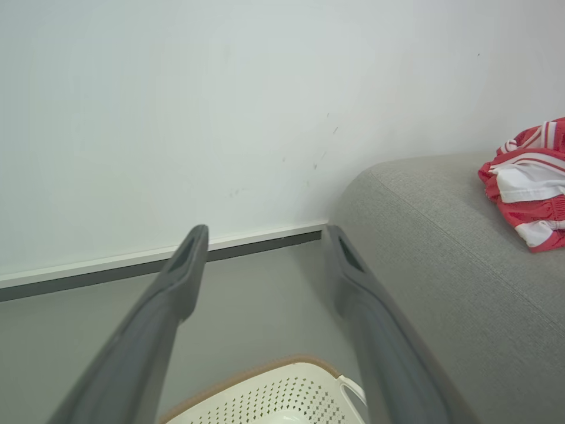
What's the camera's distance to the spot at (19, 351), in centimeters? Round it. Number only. 46
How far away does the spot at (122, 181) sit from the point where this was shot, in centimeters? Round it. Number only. 51
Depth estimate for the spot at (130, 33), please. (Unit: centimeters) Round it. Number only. 39
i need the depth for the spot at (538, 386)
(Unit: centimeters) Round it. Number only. 33
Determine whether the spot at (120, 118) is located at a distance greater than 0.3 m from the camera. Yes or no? Yes
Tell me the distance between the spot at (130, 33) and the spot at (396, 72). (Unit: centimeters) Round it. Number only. 53
